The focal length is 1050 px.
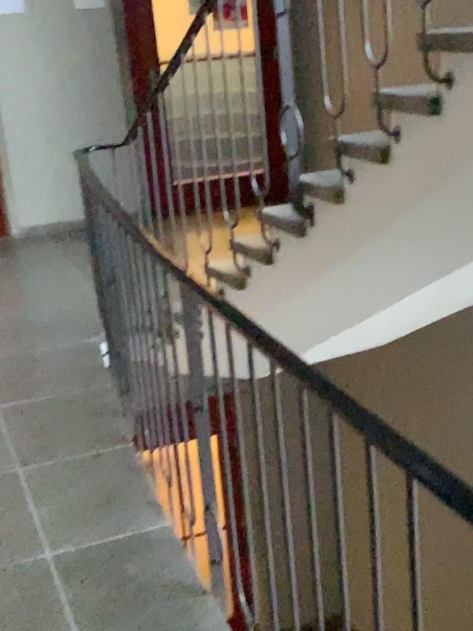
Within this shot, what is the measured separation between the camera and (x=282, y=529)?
209cm

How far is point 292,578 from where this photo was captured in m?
2.07

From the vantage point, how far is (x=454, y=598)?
1358 mm

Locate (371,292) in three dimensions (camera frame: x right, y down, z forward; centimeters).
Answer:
(47, -8, 366)

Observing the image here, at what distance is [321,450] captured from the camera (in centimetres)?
181

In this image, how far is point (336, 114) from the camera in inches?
123

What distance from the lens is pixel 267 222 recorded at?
149 inches

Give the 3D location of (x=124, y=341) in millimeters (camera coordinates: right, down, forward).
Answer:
(-404, 95, 3834)

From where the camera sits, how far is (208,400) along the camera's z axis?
252 centimetres

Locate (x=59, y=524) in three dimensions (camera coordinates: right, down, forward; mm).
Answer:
(-560, 667, 3387)

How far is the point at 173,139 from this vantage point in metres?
4.30

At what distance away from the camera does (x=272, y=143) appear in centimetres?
358
